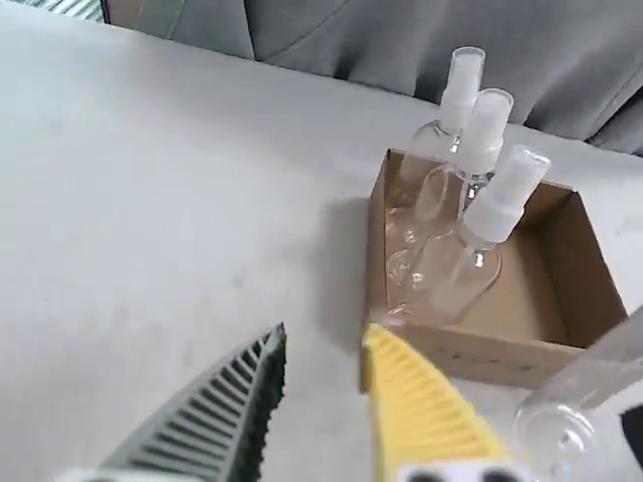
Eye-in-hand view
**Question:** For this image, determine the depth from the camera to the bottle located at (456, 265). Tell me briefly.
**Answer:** Maybe 23 centimeters.

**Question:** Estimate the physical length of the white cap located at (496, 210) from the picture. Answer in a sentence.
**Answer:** It's 5 centimeters long.

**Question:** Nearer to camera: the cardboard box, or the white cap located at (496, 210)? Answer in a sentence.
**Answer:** The white cap sits closer.

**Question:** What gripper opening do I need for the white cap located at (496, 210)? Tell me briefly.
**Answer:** Just about 2 centimeters.

